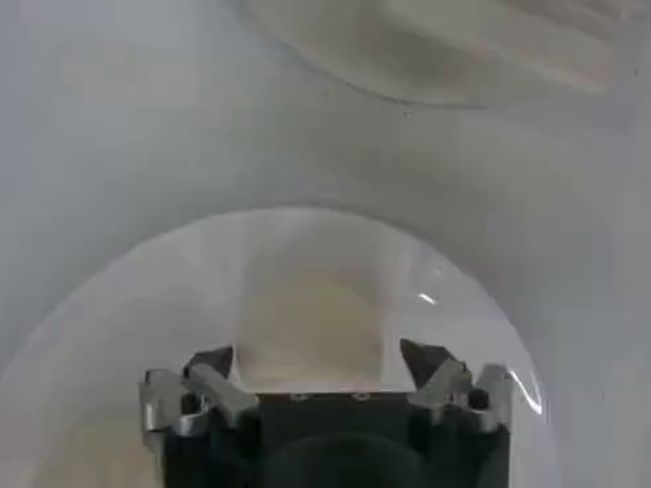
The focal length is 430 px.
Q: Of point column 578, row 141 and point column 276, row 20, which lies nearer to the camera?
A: point column 276, row 20
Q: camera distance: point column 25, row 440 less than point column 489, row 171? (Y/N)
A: Y
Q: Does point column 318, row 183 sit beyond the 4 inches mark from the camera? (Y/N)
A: Y
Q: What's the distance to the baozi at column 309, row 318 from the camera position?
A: 9.1 inches
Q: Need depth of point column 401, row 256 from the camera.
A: 9.6 inches
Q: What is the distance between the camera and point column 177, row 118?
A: 8.9 inches
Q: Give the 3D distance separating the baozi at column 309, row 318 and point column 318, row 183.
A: 3.0 inches
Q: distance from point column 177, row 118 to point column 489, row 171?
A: 7.6 inches
